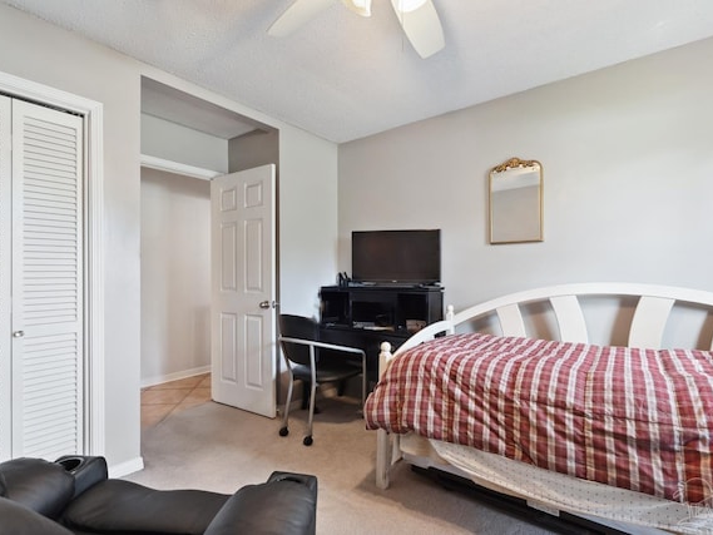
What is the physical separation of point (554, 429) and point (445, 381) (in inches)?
18.4

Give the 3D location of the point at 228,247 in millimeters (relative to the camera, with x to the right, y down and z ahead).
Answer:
(-1117, -176, 3273)

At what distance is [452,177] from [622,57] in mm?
1251

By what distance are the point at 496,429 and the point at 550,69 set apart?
218 centimetres

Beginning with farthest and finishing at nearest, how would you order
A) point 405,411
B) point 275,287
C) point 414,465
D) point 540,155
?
point 275,287 > point 540,155 > point 414,465 > point 405,411

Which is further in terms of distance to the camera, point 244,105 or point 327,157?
point 327,157

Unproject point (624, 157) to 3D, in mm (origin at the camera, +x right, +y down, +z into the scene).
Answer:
(1671, -687, 2259)

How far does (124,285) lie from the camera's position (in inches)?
87.0

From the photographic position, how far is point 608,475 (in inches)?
50.7

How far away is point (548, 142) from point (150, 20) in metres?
2.48

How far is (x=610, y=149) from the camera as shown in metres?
2.30

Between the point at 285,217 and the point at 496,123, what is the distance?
183 centimetres

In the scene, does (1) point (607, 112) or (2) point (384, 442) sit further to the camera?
(1) point (607, 112)

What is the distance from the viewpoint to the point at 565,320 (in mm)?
2361

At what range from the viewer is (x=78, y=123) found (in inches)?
81.0

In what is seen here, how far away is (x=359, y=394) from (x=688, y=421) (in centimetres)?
256

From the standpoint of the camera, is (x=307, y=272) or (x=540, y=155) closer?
(x=540, y=155)

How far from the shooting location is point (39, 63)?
1.91 m

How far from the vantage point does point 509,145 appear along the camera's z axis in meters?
2.68

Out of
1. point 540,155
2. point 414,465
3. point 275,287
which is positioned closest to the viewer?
point 414,465

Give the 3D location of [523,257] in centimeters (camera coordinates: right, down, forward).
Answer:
(119, -7, 261)

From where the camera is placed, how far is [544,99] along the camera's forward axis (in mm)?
2531

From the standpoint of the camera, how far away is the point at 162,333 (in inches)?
160
